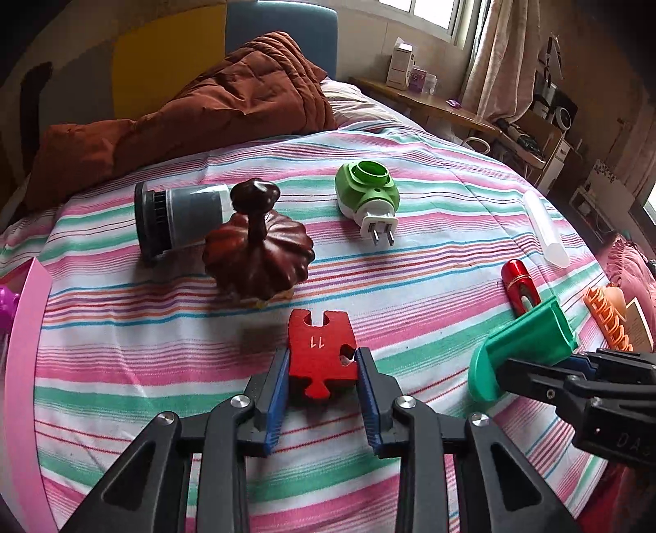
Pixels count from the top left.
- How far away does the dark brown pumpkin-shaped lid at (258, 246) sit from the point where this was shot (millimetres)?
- Roughly 126 mm from the viewpoint.
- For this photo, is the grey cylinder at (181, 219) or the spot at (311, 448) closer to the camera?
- The spot at (311, 448) is the nearer one.
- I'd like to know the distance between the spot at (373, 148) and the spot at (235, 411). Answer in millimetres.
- Straight line: 341 mm.
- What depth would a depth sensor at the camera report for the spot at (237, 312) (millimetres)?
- About 139 mm.
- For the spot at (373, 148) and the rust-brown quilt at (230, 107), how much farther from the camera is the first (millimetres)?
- 55 mm farther.
